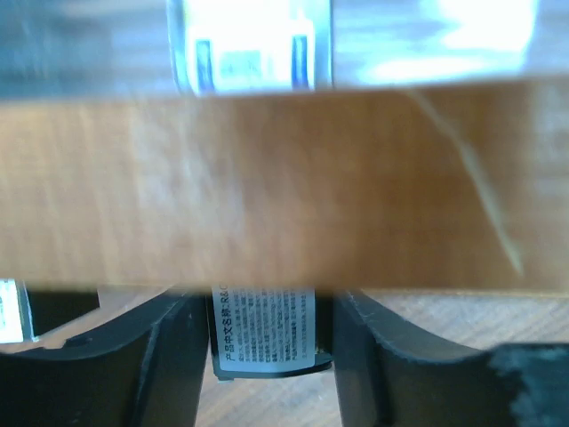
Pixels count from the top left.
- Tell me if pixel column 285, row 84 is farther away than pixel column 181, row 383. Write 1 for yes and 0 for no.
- 0
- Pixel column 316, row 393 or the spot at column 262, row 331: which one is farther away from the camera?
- Pixel column 316, row 393.
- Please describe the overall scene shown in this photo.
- A black gripper reaches in from the bottom of the view, with a dark item bearing a pale printed label between its fingers. A blurred brown horizontal bar with a pale diagonal streak crosses the middle of the photo. Another labelled item appears above the bar, and part of a further dark item with a white label is visible at the left edge.
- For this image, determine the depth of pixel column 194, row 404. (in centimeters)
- 10.6 cm.
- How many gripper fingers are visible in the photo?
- Two gripper fingers are visible.
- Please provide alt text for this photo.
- Black gripper fingers on either side of a dark item with a printed label, below a blurred brown horizontal bar.
